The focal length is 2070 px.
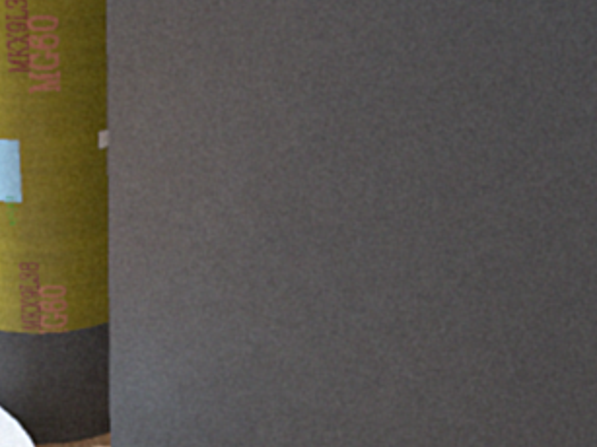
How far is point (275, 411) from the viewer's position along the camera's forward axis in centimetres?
36.5

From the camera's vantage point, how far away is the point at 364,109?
300mm

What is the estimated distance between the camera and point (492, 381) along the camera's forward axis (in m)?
0.304

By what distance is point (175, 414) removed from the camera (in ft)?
1.314

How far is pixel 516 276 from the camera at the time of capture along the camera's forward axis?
0.288 meters

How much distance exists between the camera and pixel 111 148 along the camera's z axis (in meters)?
0.373

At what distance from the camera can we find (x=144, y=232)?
377 millimetres
